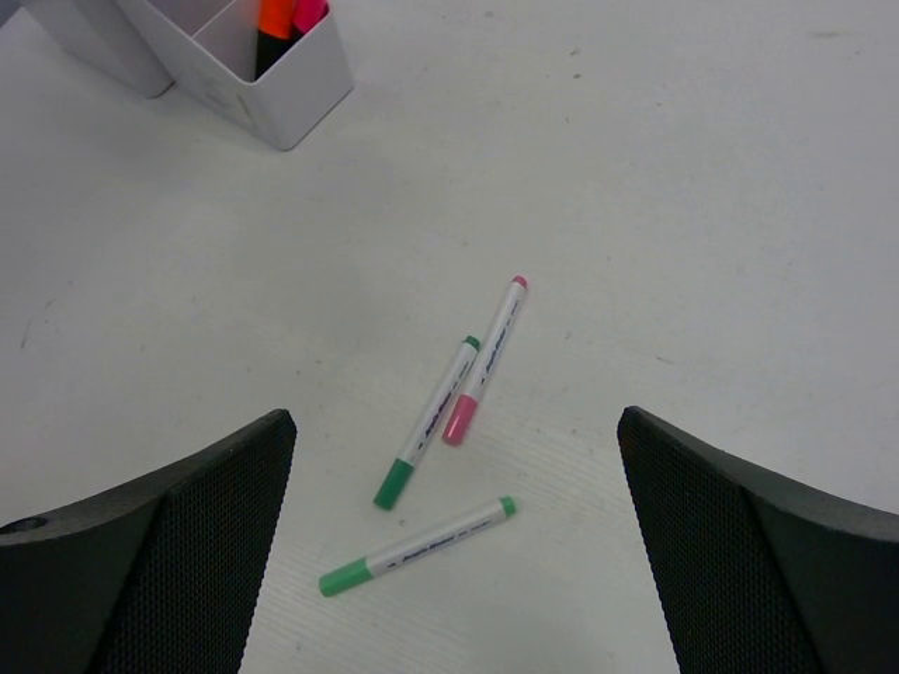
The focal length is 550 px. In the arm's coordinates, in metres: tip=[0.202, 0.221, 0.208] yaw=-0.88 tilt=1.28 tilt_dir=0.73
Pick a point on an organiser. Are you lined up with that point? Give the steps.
Organiser: pixel (201, 38)
Going straight down, the gripper lands at: (497, 503)
Error right in the image ≈ -0.198 m
Error up in the image ≈ 0.310 m
Image right, in the arm's axes = (cos(yaw), sin(yaw)) = (cos(-0.88), sin(-0.88)) = (0.637, -0.771)
Image up, in the arm's axes = (-sin(yaw), cos(yaw)) = (0.771, 0.637)
Move = error right · image right + error up · image up = -0.198 · (0.637, -0.771) + 0.310 · (0.771, 0.637) = (0.113, 0.350) m
Target = tip + move = (0.202, 0.221) + (0.113, 0.350) = (0.315, 0.571) m
Distance to move = √(0.113² + 0.350²) = 0.368 m
Lined up (within 0.02 m)? 0.368 ≥ 0.02, so no
